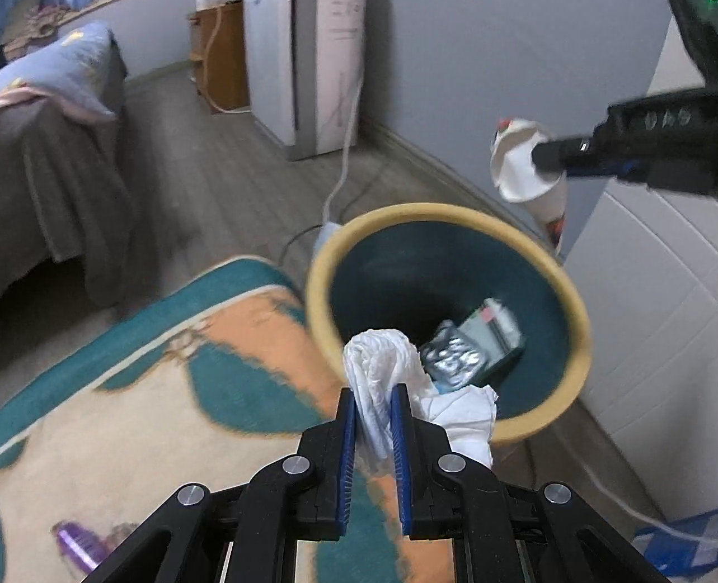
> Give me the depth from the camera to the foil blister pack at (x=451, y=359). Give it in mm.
404 mm
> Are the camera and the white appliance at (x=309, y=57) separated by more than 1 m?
No
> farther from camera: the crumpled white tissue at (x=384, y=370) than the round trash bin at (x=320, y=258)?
No
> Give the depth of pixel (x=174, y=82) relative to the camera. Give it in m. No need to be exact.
1.84 m
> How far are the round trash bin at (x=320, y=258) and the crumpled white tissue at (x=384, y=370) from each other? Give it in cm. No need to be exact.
19 cm
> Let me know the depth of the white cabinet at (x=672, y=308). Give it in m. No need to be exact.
0.29 m
